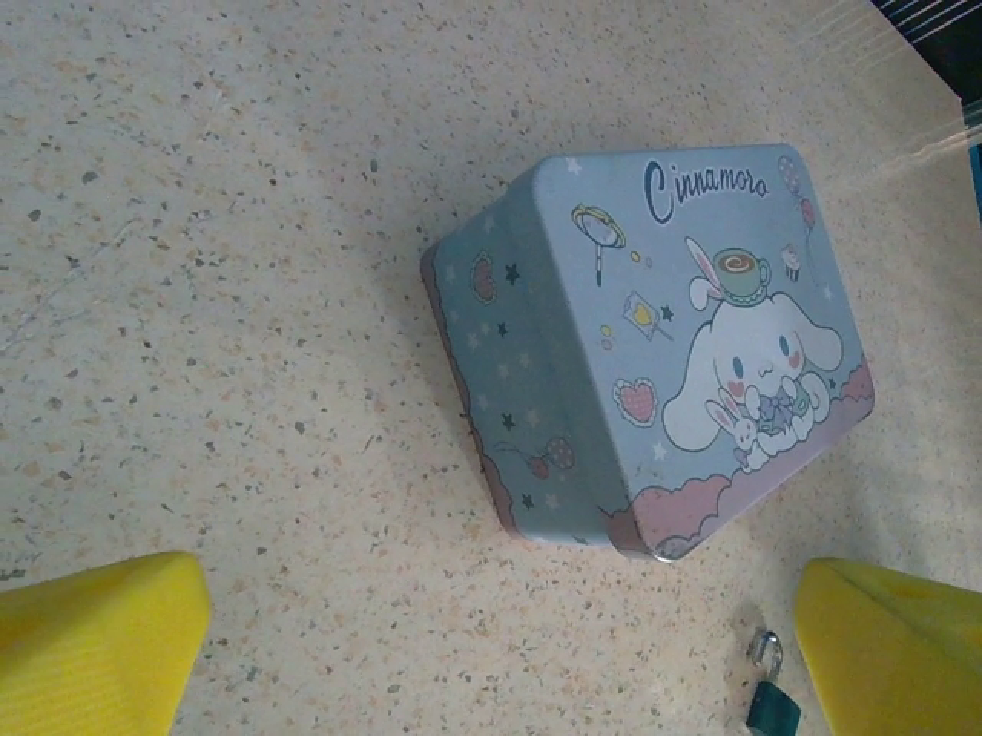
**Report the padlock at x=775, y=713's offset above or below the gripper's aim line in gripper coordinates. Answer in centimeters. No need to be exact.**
Down by 21 centimeters

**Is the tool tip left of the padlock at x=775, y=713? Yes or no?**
Yes

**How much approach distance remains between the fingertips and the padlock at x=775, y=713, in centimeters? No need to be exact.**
12 centimeters

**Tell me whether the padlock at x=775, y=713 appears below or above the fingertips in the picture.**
Below

